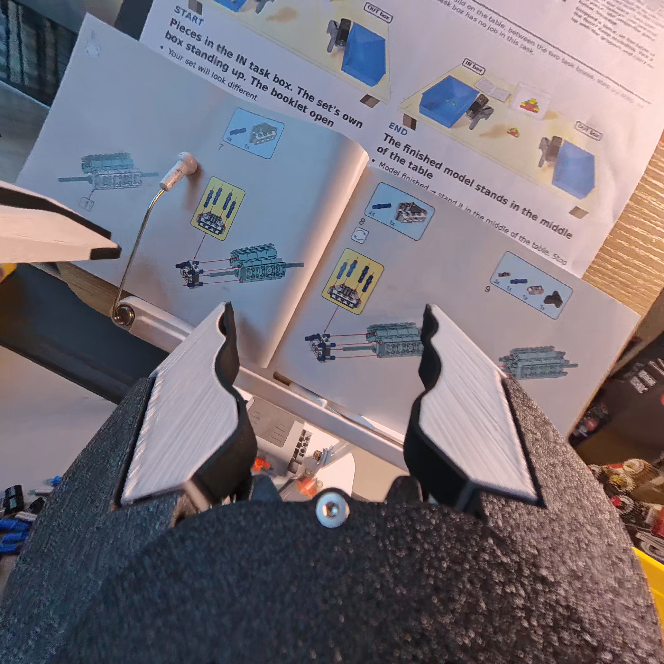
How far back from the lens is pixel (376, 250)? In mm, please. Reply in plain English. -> The z-distance from the camera to pixel (376, 250) is 153 mm.
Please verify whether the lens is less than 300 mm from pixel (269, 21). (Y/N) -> Y.
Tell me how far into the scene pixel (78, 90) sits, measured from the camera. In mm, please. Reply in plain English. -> Pixel (78, 90) is at a depth of 157 mm.
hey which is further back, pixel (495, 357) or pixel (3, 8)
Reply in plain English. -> Of the two, pixel (495, 357) and pixel (3, 8), the farther is pixel (3, 8).
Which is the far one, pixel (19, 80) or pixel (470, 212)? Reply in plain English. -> Between pixel (470, 212) and pixel (19, 80), the one that lies farther from the camera is pixel (19, 80).
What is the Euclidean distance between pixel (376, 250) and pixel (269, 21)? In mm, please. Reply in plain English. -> The distance of pixel (376, 250) from pixel (269, 21) is about 138 mm.
